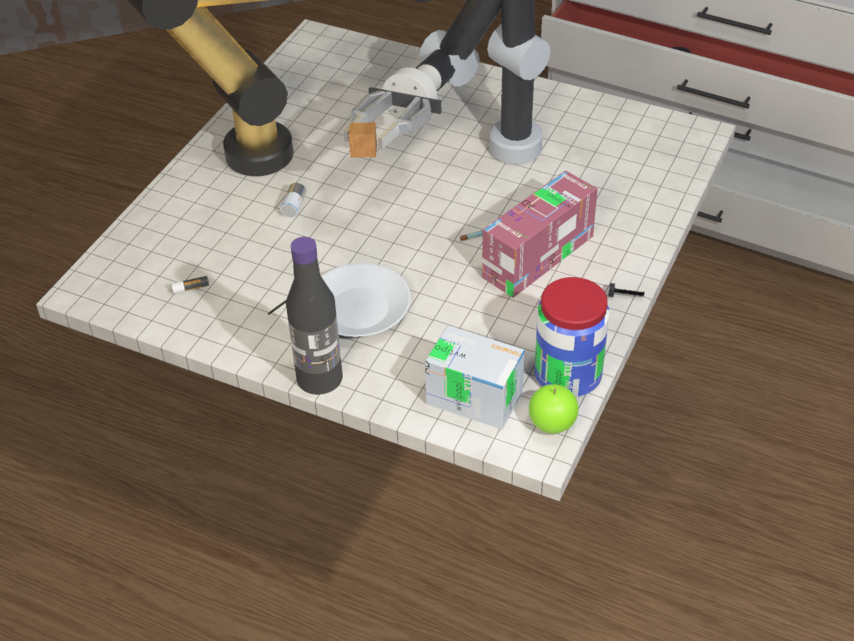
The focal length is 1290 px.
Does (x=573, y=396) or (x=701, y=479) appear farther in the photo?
(x=701, y=479)

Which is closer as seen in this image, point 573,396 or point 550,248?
point 573,396

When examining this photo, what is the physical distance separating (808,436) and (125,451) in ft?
4.847

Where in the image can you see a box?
[538,233]

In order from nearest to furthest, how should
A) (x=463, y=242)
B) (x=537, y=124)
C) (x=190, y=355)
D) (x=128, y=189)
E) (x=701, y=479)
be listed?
1. (x=190, y=355)
2. (x=463, y=242)
3. (x=537, y=124)
4. (x=701, y=479)
5. (x=128, y=189)

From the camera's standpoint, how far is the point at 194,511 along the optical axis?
2674 millimetres

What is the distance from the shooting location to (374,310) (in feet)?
5.714

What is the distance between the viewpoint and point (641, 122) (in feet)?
6.641

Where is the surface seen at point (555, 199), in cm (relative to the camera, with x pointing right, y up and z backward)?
(17.5, 16.5, -176.0)

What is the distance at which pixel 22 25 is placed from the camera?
3811 millimetres

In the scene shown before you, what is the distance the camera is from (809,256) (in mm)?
2930

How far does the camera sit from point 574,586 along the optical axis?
252.8 cm

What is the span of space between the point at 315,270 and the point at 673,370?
1571 mm

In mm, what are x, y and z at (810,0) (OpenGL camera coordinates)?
(798, 666, -2680)

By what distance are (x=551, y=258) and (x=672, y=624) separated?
1001 millimetres

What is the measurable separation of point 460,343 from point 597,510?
45.92 inches

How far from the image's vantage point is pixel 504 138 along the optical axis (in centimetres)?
194.6

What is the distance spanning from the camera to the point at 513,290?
5.728ft
